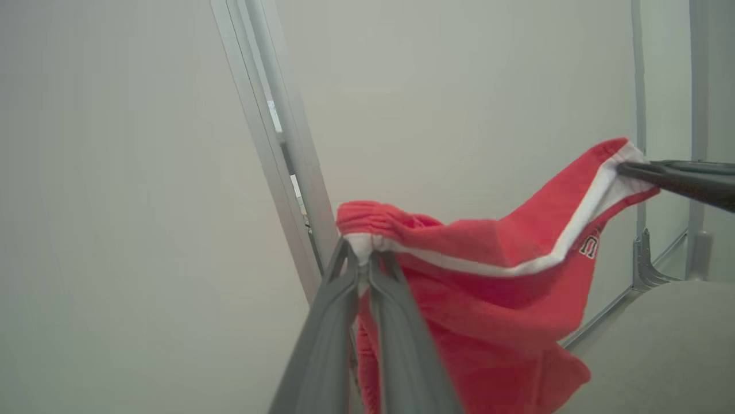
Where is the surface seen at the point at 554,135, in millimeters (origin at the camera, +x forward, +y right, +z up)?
(601, 408, 183)

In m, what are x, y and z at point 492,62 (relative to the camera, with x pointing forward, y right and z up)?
(0.503, 0.228, 0.285)

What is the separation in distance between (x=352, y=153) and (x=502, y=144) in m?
0.31

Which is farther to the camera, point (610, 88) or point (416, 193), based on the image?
point (610, 88)

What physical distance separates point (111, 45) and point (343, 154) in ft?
0.92

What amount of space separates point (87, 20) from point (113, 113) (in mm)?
91

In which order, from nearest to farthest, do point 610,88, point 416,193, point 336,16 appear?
point 336,16 → point 416,193 → point 610,88

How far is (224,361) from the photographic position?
362 millimetres

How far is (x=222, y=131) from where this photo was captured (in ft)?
1.10

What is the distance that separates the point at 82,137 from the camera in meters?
0.27

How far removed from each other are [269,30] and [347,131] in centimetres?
15.7

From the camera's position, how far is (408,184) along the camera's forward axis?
1.537ft

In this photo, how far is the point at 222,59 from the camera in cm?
32.4

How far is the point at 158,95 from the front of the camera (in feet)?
0.97

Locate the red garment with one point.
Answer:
(483, 299)

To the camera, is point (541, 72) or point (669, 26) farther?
point (669, 26)

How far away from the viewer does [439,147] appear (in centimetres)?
48.4

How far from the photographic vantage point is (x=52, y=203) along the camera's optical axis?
0.26 m
